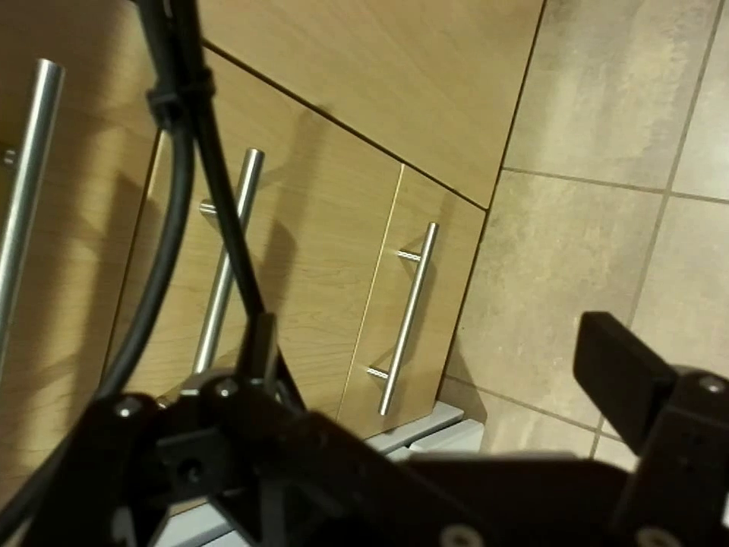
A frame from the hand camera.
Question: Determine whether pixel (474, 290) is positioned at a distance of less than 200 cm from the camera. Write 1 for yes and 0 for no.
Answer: 1

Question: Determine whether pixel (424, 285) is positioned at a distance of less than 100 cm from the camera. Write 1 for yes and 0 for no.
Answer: 1

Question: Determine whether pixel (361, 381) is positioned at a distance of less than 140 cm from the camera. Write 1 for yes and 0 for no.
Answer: 1

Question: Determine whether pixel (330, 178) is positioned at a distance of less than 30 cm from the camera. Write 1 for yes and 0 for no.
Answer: 0

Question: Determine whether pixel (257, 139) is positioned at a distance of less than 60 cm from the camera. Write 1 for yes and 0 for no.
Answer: 1

